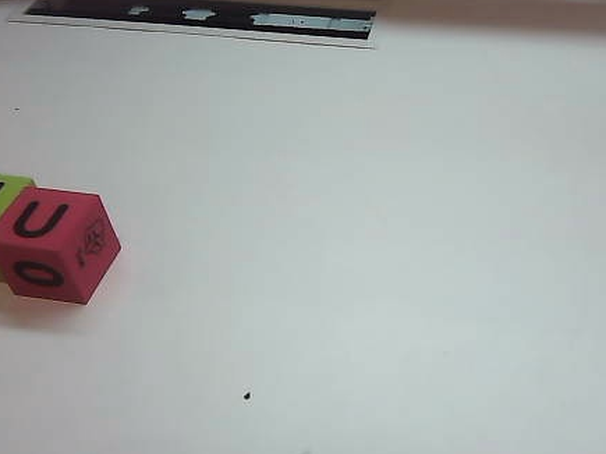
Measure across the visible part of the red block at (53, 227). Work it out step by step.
True size ≈ 6.8 cm
Edge pixels: (45, 297), (58, 190)
Size in pixels = √((58 − 45)² + (297 − 190)²) = 108 px
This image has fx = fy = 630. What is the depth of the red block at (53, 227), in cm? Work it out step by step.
Distance from the camera = focal length × true size ÷ size in pixels = 630 × 6.8 ÷ 108 = 39.7 cm
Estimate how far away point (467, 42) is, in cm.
63.7
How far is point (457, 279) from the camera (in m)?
0.423
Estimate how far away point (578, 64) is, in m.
0.608
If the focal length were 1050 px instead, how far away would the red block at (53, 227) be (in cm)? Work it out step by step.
Distance from the camera = focal length × true size ÷ size in pixels = 1050 × 6.8 ÷ 108 = 66.1 cm
